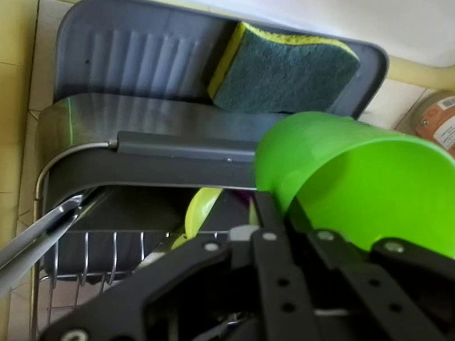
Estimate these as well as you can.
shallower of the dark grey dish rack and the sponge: The dark grey dish rack.
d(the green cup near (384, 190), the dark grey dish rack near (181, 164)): 14.5 cm.
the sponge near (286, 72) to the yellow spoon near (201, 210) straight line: 13.9 cm.
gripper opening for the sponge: 6.9 cm.
